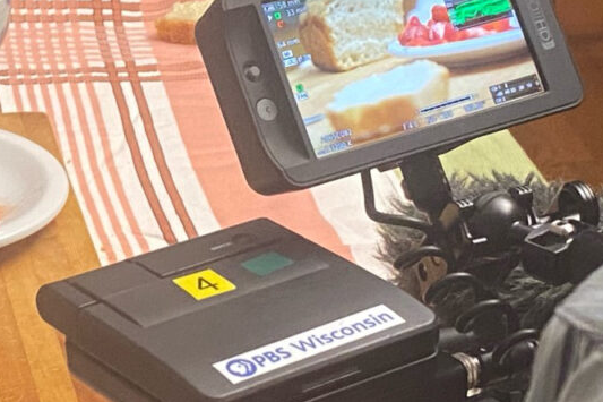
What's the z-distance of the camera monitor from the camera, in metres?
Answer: Looks like 1.034 meters.
